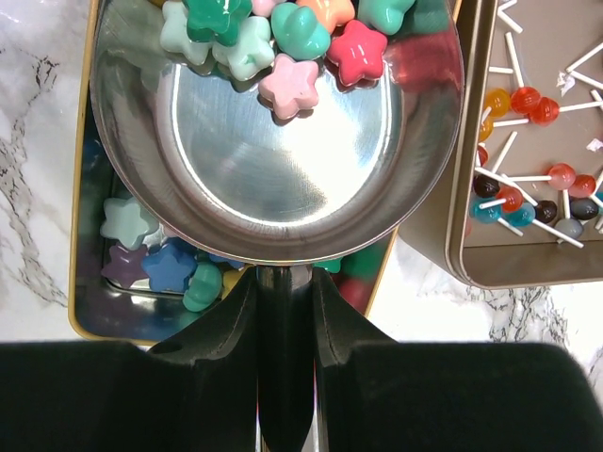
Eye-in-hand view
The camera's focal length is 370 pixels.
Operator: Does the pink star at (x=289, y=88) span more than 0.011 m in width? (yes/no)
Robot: yes
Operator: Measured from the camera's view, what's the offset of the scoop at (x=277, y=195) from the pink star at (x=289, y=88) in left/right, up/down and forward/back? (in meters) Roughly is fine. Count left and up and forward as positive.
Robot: [0.00, -0.04, 0.00]
